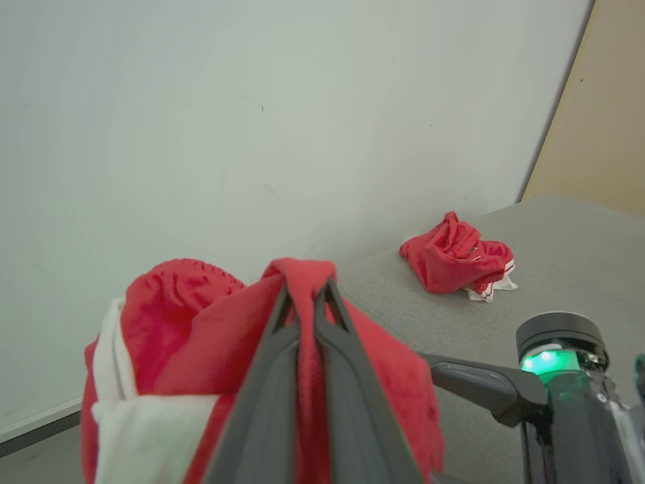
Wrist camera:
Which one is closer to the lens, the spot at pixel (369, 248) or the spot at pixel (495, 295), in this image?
The spot at pixel (495, 295)

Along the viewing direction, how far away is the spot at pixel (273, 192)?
Around 72.8 cm

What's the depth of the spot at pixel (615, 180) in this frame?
Around 111.0 cm

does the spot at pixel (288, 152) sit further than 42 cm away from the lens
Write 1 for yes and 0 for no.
1

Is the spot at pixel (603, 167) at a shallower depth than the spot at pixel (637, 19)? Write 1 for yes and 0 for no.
0

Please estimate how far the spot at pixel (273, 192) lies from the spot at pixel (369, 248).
Around 43.1 cm

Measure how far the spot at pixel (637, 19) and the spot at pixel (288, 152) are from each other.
Around 110.8 cm

